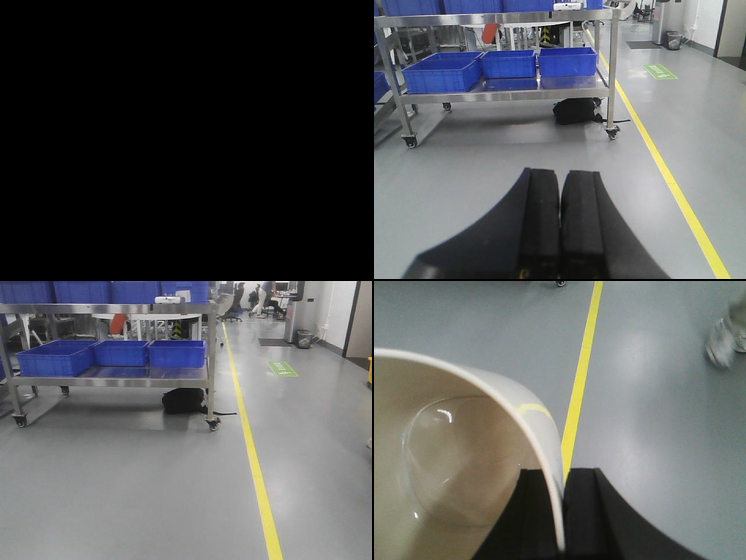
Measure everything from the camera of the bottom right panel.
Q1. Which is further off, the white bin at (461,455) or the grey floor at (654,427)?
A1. The grey floor is deeper.

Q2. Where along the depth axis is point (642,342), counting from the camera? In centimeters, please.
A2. About 165.2 cm.

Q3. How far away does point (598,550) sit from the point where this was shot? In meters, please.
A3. It's about 0.083 m away.

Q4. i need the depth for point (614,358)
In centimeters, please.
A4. 154.8 cm from the camera.

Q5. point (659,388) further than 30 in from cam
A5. yes

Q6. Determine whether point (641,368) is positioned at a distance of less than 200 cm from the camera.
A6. yes

